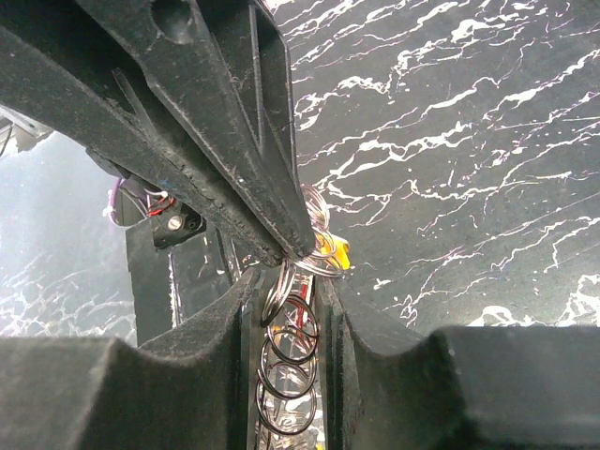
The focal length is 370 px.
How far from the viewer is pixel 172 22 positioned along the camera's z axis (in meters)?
0.077

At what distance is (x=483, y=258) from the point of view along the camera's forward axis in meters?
0.320

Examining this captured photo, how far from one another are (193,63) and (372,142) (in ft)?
1.148

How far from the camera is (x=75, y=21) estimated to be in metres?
0.080

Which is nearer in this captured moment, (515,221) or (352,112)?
(515,221)

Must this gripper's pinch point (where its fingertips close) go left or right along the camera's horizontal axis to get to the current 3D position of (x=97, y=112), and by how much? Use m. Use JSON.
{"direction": "left", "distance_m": 0.040}

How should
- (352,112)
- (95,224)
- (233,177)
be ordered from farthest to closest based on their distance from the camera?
1. (95,224)
2. (352,112)
3. (233,177)

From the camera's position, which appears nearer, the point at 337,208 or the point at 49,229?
the point at 337,208

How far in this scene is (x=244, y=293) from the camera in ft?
0.366

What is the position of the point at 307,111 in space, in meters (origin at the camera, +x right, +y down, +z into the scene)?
(0.009, -0.149, 0.467)

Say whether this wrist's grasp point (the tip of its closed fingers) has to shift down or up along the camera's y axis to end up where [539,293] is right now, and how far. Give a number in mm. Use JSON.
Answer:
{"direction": "down", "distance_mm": 36}

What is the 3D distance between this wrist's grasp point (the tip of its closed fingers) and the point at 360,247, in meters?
0.223

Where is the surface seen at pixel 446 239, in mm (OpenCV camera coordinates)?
(134, 10, 337)

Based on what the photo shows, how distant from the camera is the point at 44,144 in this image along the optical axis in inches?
25.52

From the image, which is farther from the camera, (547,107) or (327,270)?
(547,107)

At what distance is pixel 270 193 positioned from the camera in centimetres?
10.7

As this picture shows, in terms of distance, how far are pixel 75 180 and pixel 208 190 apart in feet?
1.881

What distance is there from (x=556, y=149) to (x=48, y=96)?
0.394 m

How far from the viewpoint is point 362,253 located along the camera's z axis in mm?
359

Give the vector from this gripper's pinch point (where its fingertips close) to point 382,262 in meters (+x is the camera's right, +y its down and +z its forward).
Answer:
(0.085, 0.016, 0.199)

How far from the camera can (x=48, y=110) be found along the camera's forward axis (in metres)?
0.084

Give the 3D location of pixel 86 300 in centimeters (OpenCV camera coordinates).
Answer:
(-26.6, 8.9, 45.4)

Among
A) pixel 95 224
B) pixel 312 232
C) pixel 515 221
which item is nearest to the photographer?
pixel 312 232

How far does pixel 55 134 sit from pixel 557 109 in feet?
2.464

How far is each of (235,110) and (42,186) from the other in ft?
2.113

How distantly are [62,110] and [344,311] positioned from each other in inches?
3.29

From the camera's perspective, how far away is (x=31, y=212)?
57.6cm
